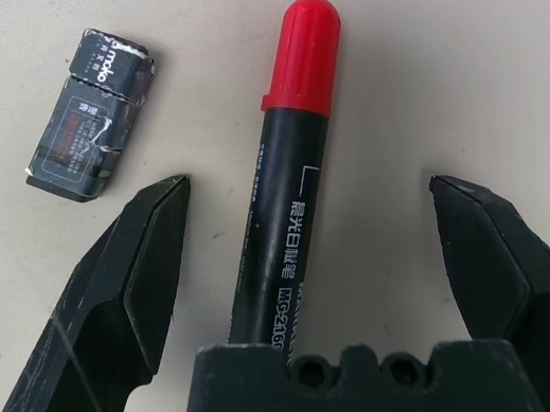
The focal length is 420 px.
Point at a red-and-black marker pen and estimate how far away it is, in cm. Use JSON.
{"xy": [298, 104], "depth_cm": 11.0}
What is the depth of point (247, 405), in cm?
5.5
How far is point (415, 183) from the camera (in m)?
0.132
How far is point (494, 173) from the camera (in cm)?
13.6
